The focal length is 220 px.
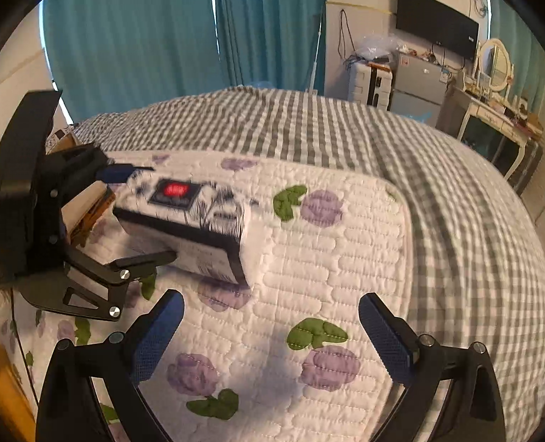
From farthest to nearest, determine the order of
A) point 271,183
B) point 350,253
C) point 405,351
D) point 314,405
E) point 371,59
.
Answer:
point 371,59 > point 271,183 > point 350,253 > point 314,405 > point 405,351

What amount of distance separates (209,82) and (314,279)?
1920 mm

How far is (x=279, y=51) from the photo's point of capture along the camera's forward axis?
1502 millimetres

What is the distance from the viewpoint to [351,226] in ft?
0.678

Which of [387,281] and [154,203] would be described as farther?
[387,281]

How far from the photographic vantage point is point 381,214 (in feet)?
0.684

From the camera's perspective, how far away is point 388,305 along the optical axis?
0.529 feet

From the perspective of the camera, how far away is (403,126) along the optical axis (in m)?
0.339

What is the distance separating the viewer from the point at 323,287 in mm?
183

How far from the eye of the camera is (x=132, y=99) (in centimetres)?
93.8

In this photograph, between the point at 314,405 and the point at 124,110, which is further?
the point at 124,110

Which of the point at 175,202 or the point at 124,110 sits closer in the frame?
the point at 175,202

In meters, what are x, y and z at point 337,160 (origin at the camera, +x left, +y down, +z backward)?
(-0.085, -0.080, -0.272)

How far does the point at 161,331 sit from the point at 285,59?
2.085m

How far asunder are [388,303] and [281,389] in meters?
0.117

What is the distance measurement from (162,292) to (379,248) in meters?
0.216

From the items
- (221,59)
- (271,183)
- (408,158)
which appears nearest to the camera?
(271,183)

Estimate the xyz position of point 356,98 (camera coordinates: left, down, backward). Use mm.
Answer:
(-582, -861, -1267)

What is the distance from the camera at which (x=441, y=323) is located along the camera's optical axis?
0.129 m

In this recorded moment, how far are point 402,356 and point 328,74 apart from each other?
201.3 centimetres

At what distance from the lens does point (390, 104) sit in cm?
120.9

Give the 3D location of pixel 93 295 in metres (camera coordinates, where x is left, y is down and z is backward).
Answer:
(0.116, 0.047, -0.099)

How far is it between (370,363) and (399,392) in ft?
0.141
